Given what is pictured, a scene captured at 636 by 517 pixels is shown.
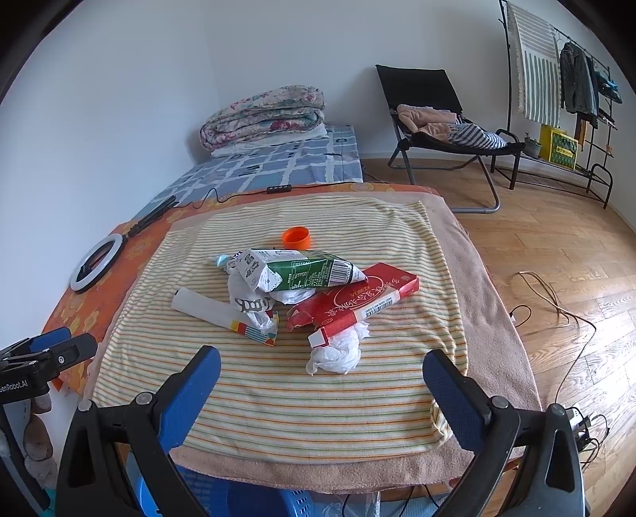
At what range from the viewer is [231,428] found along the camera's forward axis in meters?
0.213

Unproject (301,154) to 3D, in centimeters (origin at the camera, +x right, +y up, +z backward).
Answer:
(-8.2, 53.4, -97.5)

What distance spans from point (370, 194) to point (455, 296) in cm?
31.5

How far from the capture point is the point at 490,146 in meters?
0.748

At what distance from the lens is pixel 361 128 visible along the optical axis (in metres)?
1.559

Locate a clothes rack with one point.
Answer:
(508, 73)

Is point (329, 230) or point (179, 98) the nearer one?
point (329, 230)

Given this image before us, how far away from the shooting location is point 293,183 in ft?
2.362

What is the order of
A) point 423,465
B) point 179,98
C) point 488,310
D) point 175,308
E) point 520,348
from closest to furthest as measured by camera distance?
point 423,465 < point 520,348 < point 488,310 < point 175,308 < point 179,98

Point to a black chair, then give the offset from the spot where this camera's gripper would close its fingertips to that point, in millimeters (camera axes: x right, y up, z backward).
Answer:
[421,89], offset (667, 1270, -1022)

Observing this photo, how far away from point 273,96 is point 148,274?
1.124m

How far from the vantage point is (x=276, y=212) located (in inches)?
19.71

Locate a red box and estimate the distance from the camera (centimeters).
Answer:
(358, 296), 27.1 centimeters

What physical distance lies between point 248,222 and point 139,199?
855mm

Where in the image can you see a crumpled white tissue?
(336, 354)

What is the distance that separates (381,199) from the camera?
50.6 cm

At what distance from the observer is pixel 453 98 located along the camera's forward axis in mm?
1125

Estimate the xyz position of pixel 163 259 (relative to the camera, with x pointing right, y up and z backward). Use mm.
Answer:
(-342, 38, -458)

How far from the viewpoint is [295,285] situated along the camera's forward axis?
0.272 meters

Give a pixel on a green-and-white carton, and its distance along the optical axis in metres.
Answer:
[302,273], 0.267 metres

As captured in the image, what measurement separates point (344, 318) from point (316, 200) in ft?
1.120

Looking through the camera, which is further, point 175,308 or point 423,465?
point 175,308
